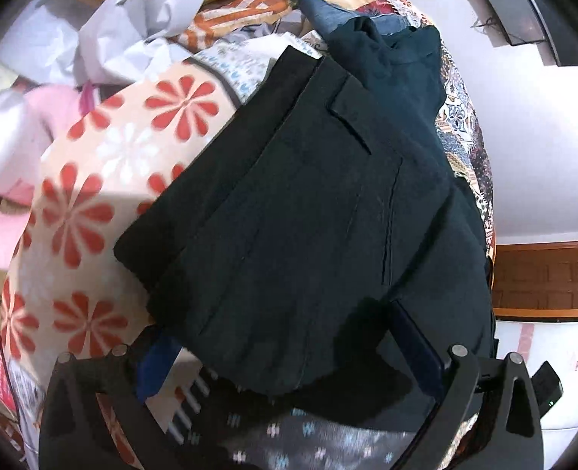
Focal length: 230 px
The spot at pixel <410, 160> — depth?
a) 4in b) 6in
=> b
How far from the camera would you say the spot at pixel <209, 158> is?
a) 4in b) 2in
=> a
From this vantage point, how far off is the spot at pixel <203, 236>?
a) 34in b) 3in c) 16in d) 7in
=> b
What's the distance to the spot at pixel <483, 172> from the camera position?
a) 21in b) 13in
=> a
